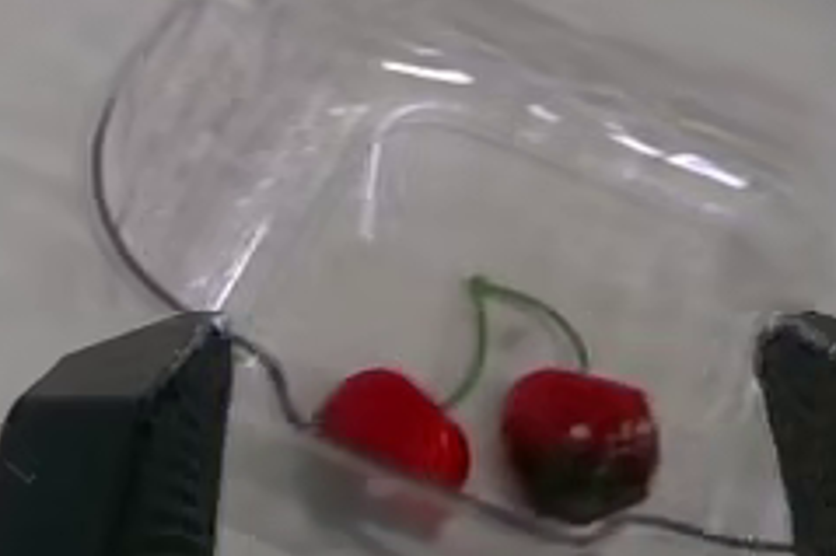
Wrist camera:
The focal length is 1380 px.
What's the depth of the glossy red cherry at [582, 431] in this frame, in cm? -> ~25.8 cm
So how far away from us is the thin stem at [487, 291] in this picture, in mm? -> ~305 mm
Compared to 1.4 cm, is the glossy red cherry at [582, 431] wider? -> yes
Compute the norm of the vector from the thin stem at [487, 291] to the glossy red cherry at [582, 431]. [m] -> ~0.055 m
